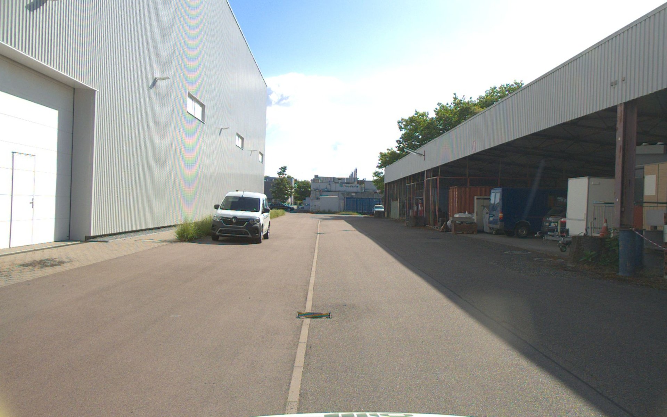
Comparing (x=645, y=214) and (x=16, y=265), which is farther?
(x=645, y=214)

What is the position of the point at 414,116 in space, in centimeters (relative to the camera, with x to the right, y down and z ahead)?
(1020, -1143, 7584)

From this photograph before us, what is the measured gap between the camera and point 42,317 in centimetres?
704

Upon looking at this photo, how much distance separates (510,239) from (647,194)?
27.5 ft

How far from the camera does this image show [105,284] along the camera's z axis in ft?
31.0

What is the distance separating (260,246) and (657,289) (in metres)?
12.2

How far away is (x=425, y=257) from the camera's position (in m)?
16.3

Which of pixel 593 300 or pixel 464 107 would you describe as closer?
pixel 593 300

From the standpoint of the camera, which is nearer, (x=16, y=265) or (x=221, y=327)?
(x=221, y=327)

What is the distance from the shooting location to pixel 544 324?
7.25 metres

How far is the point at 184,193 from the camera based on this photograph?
92.8 feet

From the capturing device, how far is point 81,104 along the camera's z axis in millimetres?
17036

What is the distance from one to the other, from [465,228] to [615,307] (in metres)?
21.6

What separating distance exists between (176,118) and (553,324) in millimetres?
22576

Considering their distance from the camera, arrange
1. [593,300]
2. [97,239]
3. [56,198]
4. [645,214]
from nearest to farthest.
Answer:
[593,300]
[645,214]
[56,198]
[97,239]

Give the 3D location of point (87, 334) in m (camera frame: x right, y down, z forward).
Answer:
(-2.76, 1.35, 6.15)

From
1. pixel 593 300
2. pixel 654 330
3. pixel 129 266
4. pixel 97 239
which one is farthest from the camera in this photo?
pixel 97 239

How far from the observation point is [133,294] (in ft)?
29.1

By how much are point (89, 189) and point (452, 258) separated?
1105 cm

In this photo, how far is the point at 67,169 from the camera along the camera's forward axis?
16725 mm

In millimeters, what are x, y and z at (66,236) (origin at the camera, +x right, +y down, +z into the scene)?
(-8157, 905, 16761)

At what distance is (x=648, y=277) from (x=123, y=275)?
35.0 feet

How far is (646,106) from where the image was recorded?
2118 centimetres
